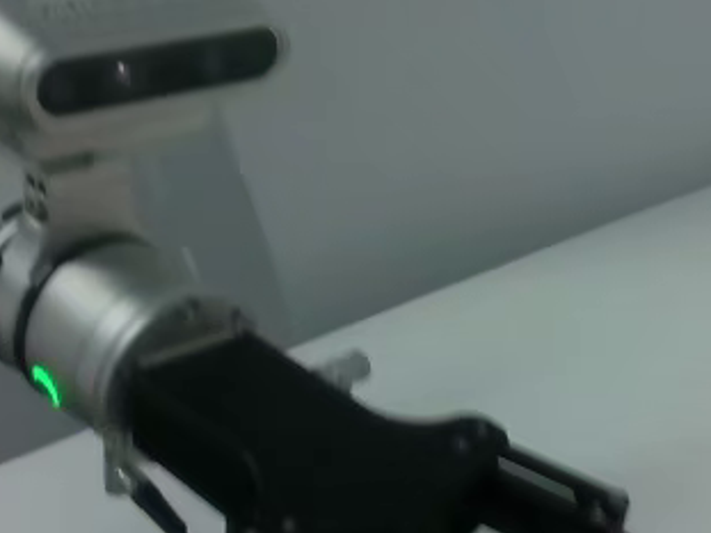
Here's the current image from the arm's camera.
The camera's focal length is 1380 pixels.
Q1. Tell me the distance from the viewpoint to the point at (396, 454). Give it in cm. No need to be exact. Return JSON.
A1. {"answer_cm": 37}

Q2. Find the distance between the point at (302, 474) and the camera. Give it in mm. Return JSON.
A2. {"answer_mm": 361}

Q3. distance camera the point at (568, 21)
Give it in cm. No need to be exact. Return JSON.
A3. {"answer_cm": 80}

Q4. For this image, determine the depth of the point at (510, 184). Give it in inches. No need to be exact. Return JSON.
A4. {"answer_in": 32}

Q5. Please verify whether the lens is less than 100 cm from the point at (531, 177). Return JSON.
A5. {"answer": true}

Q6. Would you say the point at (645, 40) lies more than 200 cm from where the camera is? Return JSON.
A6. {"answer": false}

